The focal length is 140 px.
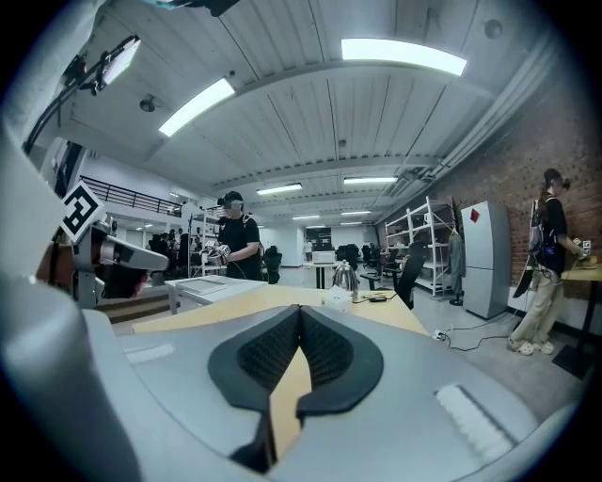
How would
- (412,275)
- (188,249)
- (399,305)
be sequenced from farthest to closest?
(188,249) → (412,275) → (399,305)

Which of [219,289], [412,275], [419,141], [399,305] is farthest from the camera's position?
[419,141]

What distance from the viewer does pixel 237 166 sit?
2.744 m

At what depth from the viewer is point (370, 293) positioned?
825mm

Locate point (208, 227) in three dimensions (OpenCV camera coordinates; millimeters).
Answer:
(-2266, -208, 3085)

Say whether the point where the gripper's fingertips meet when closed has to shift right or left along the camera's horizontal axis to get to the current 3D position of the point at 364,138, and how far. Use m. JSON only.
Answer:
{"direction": "right", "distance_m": 1.076}

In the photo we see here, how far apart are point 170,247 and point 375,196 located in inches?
254.50

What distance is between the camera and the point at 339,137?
2070mm

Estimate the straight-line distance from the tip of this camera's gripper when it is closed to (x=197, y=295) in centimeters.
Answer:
99.9

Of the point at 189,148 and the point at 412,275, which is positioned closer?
the point at 412,275

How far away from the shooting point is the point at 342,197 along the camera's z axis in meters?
4.402

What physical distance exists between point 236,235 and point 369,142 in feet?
8.503

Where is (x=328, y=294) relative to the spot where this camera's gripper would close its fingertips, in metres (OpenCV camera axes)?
(0.140, 0.235, 0.559)

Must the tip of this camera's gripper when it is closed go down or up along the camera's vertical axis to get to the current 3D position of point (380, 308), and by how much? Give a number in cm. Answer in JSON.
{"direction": "down", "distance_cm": 30.1}

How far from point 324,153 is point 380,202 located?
310.0 centimetres

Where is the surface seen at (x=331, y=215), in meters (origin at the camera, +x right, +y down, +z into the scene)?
(1.088, -0.762, 5.095)

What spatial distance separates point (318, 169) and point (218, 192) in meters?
2.873

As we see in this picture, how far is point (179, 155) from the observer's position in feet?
6.645

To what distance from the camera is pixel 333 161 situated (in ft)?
8.882

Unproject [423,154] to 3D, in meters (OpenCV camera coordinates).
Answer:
(2.515, -1.673, 2.153)

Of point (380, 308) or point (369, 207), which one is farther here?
point (369, 207)

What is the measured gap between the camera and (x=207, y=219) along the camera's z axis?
3.023m

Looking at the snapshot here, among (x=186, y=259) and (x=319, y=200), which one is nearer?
(x=186, y=259)

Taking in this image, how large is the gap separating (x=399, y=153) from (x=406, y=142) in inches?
14.01

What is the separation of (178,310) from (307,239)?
15.563 ft

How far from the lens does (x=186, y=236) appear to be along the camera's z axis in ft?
10.106

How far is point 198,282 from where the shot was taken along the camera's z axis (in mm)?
985
